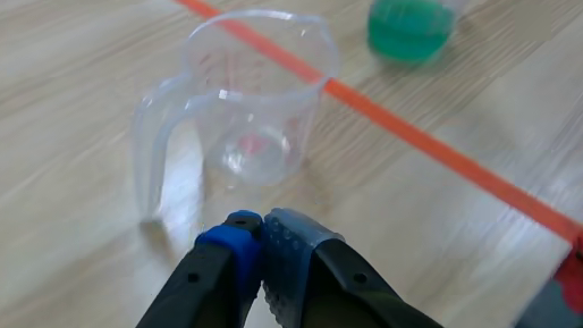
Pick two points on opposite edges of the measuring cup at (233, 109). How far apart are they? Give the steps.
Actual span ~ 11.2 cm
Opposite edges: (210, 20), (252, 183)
Span in pixels = sqrt((252 - 210)**2 + (183 - 20)**2) = 168 px
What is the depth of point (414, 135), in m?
0.35
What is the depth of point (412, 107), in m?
0.37
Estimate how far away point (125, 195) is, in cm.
30.5
